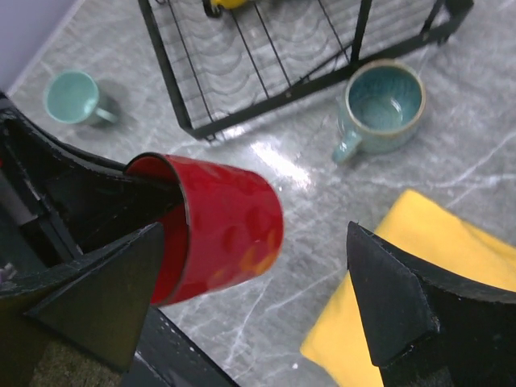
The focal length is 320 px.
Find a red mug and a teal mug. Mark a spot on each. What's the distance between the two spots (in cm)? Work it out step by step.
Red mug: pixel (224, 234), depth ≈ 17.0 cm
Teal mug: pixel (382, 104), depth ≈ 44.7 cm
Gap across the image ≈ 23.9 cm
Depth gap = 44.7 − 17.0 = 27.7 cm
Distance = √(gap across the image² + depth gap²) = √(23.9² + 27.7²) = 36.6 cm
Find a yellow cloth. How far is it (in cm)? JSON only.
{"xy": [416, 225], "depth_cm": 38.9}
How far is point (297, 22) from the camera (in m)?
0.485
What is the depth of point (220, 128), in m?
0.451
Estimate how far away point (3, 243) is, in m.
0.138
